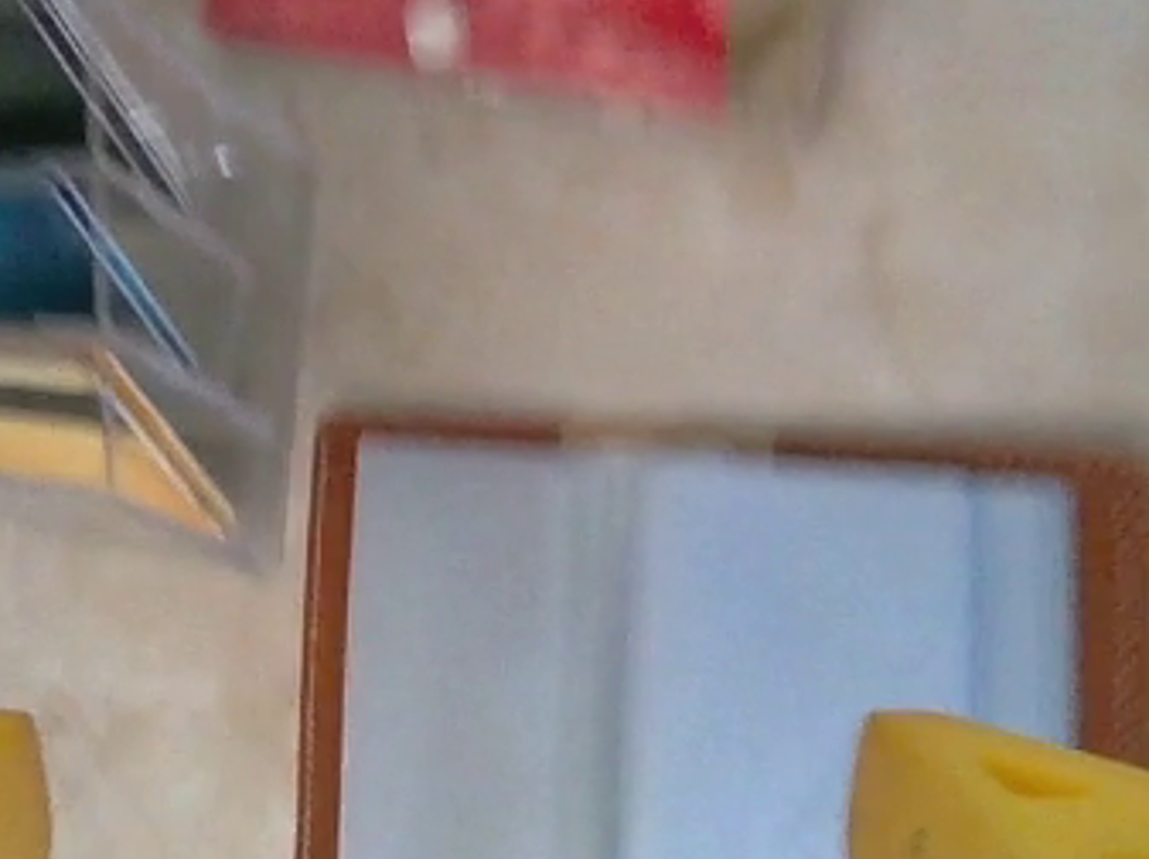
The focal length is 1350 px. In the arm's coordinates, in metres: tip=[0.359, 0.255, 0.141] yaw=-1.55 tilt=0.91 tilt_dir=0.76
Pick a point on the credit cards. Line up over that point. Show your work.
Credit cards: pixel (5, 240)
Spot straight below the gripper: (1036, 641)
Offset right in the picture ≈ -0.193 m
Offset up in the picture ≈ 0.075 m
Picture right, in the arm's axes = (cos(yaw), sin(yaw)) = (cos(-1.55), sin(-1.55)) = (0.021, -1.000)
Picture up, in the arm's axes = (-sin(yaw), cos(yaw)) = (1.000, 0.021)
Move = offset right × picture right + offset up × picture up = -0.193 × (0.021, -1.000) + 0.075 × (1.000, 0.021) = (0.071, 0.195) m
Target = tip + move = (0.359, 0.255) + (0.071, 0.195) = (0.430, 0.450) m
Distance to move = √(0.071² + 0.195²) = 0.208 m
Lined up to begin with (within 0.02 m)? 0.208 ≥ 0.02, so no
